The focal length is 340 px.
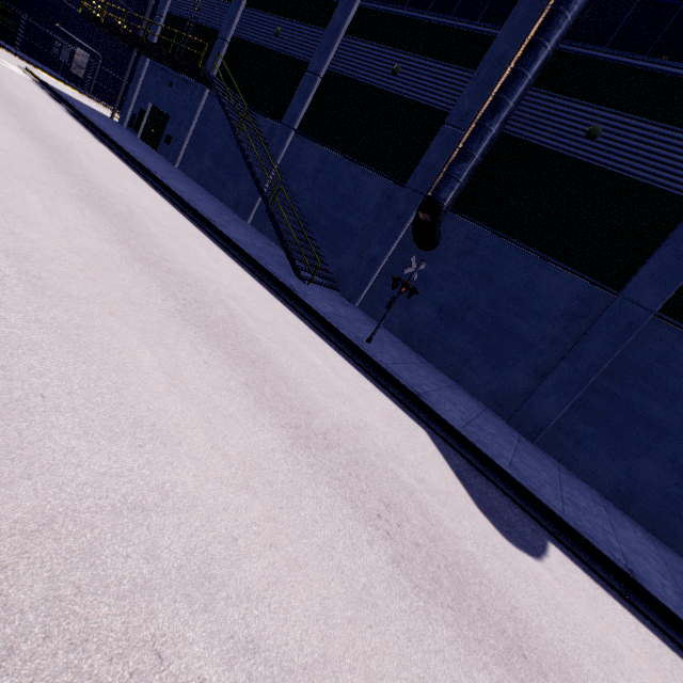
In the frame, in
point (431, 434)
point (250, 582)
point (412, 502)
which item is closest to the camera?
point (250, 582)

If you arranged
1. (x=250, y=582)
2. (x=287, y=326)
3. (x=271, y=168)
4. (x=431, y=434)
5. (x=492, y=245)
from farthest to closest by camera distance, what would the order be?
(x=271, y=168) > (x=492, y=245) > (x=287, y=326) > (x=431, y=434) > (x=250, y=582)

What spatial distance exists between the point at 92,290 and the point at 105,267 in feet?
3.42

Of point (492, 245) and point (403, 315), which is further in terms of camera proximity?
point (403, 315)

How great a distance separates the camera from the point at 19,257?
4680mm

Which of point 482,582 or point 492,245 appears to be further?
point 492,245

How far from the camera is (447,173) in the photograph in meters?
11.1

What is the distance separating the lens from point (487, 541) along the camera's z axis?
5.05m

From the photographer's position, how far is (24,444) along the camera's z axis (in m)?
2.64

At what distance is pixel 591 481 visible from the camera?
10.0 metres

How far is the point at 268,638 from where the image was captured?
7.97 feet

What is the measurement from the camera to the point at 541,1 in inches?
437

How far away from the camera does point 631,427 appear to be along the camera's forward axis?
9641mm

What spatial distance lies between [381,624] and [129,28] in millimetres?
52822

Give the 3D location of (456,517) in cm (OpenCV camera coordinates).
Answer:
(173, 265, 516)

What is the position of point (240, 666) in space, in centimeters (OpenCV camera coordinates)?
(-65, 210, 221)

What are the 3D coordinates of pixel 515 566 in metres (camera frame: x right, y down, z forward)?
(2.51, 3.24, 4.92)

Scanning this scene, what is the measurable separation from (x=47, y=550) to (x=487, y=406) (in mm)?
11660

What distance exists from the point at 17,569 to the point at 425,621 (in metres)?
3.28

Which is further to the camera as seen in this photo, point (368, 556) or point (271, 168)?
point (271, 168)

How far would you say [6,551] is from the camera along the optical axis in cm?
206

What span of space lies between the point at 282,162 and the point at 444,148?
8.19 m

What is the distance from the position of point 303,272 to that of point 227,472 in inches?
458
